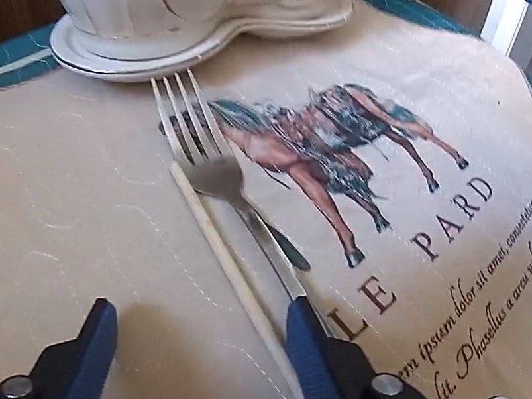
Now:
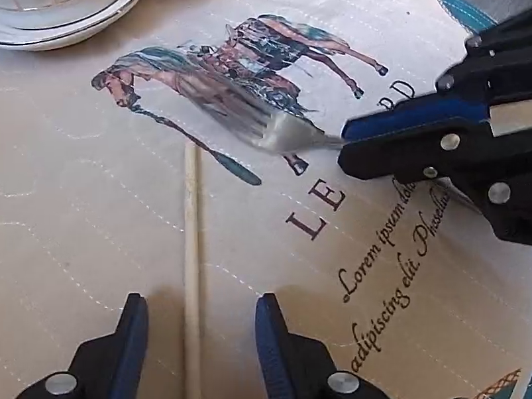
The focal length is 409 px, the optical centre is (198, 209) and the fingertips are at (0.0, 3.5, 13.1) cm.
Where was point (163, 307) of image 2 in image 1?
[174, 374]
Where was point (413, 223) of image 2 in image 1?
[460, 340]
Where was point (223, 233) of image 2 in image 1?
[259, 315]
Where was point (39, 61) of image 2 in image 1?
[110, 92]
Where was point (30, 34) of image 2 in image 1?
[104, 62]
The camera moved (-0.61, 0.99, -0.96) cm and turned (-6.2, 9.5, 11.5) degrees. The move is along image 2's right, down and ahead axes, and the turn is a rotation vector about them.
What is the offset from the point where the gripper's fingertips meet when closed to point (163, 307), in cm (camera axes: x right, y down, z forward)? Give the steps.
Match in image 1: (174, 374)
Lens distortion: too large to triangulate
Depth by eye ≈ 12.9 cm
Right of the camera = (x − centre x) × depth ÷ focal length = (163 − 198) × 12.9 ÷ 409 = -1.1 cm
Down from the camera = (y − centre y) × depth ÷ focal length = (307 − 209) × 12.9 ÷ 409 = 3.1 cm
Offset = (right, down, depth) − fingertips = (-1.1, 3.1, 12.9) − (0.0, 3.5, 13.1) = (-1.1, -0.4, -0.2) cm
If I closed now, would that point be between the fingertips? yes
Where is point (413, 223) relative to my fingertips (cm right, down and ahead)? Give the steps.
Match in image 1: (460, 340)
Lens distortion: too large to triangulate
Depth by eye ≈ 14.5 cm
Right of the camera ≈ 8.4 cm
Down from the camera ≈ 0.5 cm
Offset = (right, down, depth) − fingertips = (8.4, 0.5, 14.5) − (0.0, 3.5, 13.1) = (8.4, -3.0, 1.4) cm
If I closed now, would that point be between the fingertips? no
